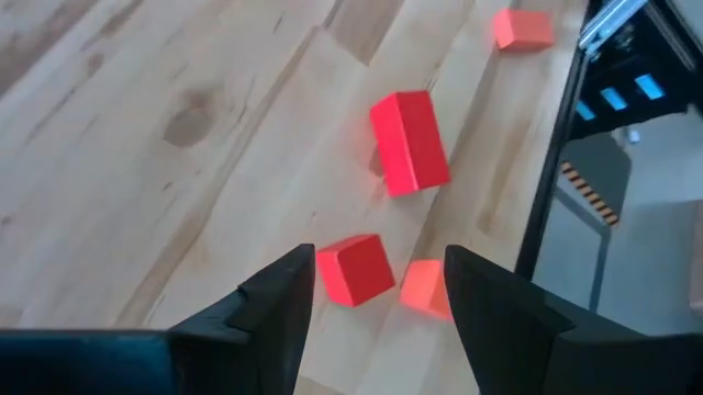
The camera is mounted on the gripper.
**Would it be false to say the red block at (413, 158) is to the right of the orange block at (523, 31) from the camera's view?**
Yes

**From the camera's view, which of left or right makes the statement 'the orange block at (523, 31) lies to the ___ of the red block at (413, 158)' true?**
Right

